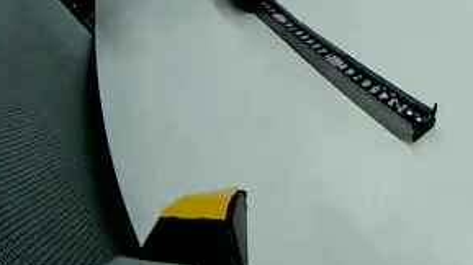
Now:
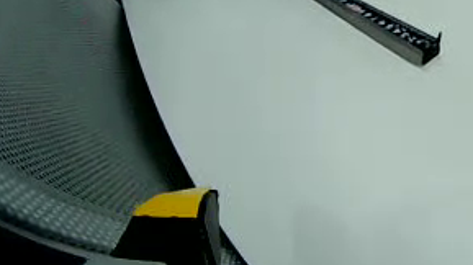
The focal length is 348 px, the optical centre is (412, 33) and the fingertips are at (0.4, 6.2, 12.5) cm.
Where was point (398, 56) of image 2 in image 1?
[385, 129]
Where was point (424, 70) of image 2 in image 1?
[414, 149]
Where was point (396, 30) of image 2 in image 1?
[383, 94]
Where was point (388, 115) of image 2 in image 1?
[368, 207]
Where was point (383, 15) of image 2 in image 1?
[368, 73]
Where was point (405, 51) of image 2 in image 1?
[392, 123]
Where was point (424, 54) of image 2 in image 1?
[415, 130]
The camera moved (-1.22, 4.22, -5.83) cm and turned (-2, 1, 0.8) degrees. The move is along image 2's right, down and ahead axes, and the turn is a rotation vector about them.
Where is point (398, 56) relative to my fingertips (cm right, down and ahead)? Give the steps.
In image 1: (385, 129)
Lens distortion: small
Without the rotation = (385, 129) rotated by (2, -1, -0.8) degrees = (380, 117)
Shift in y = 117 - 56 = 61 px
Pixels from centre = 117 - 33 = 84 px
Depth = (focal length × move down - pixels from centre × move ahead) / shift = (348 × 4.22 - 84 × (-5.83)) / 61 = (1468.56 - (-489.72)) / 61 = 1958.28 / 61 = 32.1 cm
Right of the camera = (x - centre x) × depth / focal length = (398 - 412) × 32.1 / 348 = -1.3 cm
Down from the camera = (y - centre y) × depth / focal length = (56 - 33) × 32.1 / 348 = 2.1 cm
Offset = (right, down, depth) - fingertips = (-1.3, 2.1, 32.1) - (0.4, 6.2, 12.5) = (-1.7, -4.1, 19.6) cm
If I closed now, would that point be between the fingertips? no
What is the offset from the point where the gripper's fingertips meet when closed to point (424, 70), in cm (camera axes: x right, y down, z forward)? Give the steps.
In image 1: (414, 149)
Lens distortion: small
Without the rotation = (414, 149) rotated by (2, -1, -0.8) degrees = (409, 136)
Shift in y = 136 - 70 = 66 px
Pixels from centre = 136 - 33 = 103 px
Depth = (focal length × move down - pixels from centre × move ahead) / shift = (348 × 4.22 - 103 × (-5.83)) / 66 = (1468.56 - (-600.49)) / 66 = 2069.05 / 66 = 31.3 cm
Right of the camera = (x - centre x) × depth / focal length = (424 - 412) × 31.3 / 348 = 1.1 cm
Down from the camera = (y - centre y) × depth / focal length = (70 - 33) × 31.3 / 348 = 3.3 cm
Offset = (right, down, depth) - fingertips = (1.1, 3.3, 31.3) - (0.4, 6.2, 12.5) = (0.7, -2.9, 18.8) cm
If I closed now, would that point be between the fingertips? no
